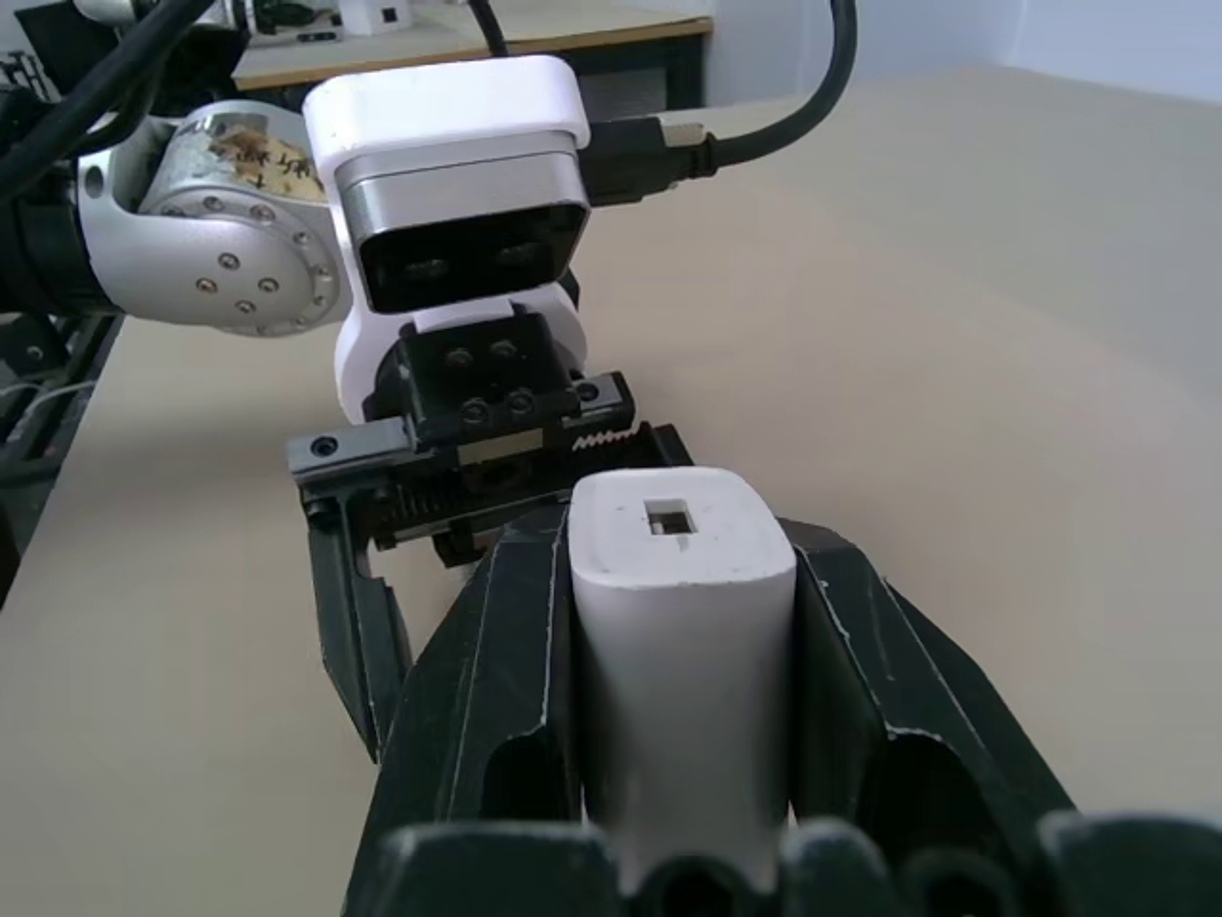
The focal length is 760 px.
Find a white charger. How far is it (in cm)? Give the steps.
Location: (680, 554)
Edges: (587, 681), (787, 679)
Size in pixels = sqrt((787 - 587)^2 + (681 - 679)^2) = 200 px
Actual size: about 1.9 cm
Depth = focal length * actual size / size in pixels = 760 * 1.9 / 200 = 7.2 cm
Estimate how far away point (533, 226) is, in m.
0.147
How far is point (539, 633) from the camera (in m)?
0.065
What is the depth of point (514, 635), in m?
0.065
